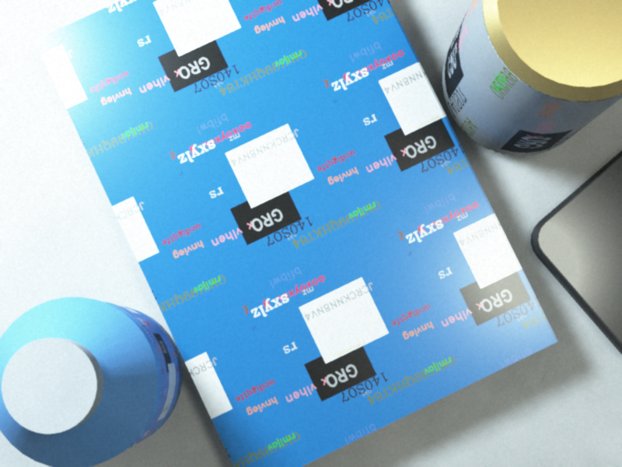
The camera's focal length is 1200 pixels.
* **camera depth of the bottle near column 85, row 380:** 37.7 centimeters.
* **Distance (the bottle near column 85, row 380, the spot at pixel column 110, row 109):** 15.4 centimeters.
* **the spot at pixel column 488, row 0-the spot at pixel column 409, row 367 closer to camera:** The spot at pixel column 488, row 0.
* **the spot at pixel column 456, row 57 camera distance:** 46.7 centimeters.
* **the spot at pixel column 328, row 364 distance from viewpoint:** 48.7 centimeters.
